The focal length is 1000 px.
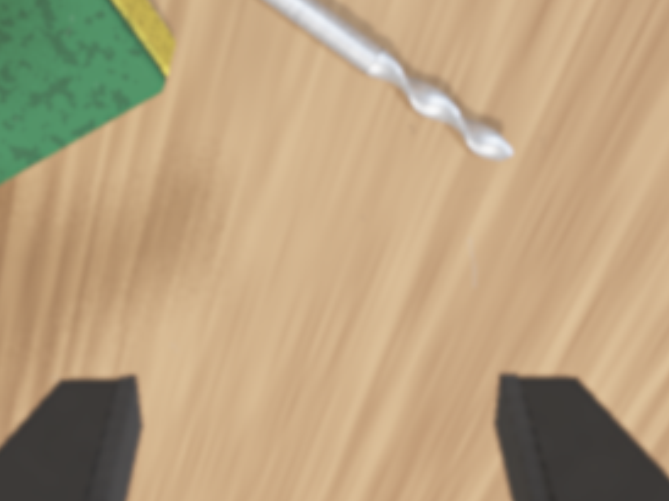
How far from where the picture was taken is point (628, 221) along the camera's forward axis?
11.59 inches

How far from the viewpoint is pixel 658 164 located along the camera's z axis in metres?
0.284

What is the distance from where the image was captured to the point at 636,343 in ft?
1.051

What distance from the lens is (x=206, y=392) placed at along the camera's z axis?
1.070 feet

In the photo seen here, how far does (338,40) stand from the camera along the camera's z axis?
25.1cm
